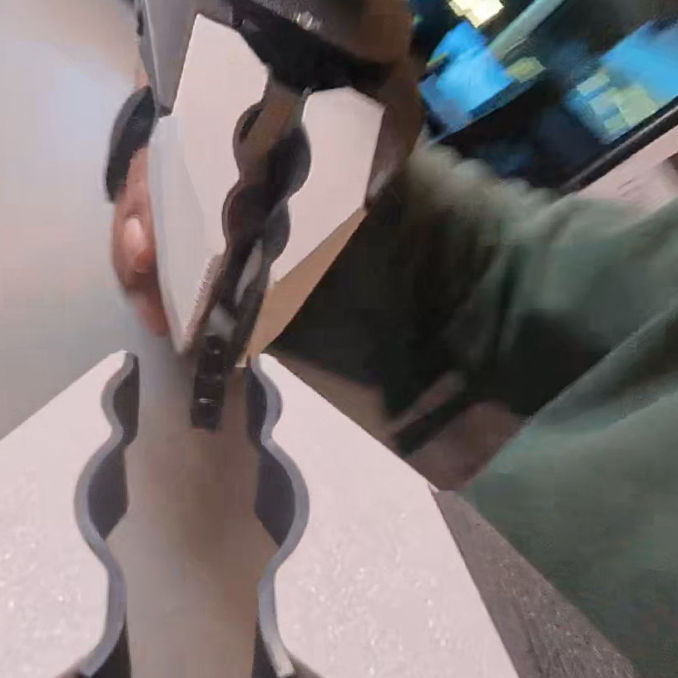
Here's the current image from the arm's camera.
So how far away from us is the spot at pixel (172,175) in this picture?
The depth is 178 millimeters.
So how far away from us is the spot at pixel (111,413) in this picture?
The depth is 105 millimeters.
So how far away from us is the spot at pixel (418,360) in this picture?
The depth is 454 millimeters.
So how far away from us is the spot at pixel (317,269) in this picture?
The depth is 193 millimeters.
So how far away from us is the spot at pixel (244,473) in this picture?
The depth is 277 millimeters.
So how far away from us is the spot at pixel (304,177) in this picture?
The depth is 203 millimeters.
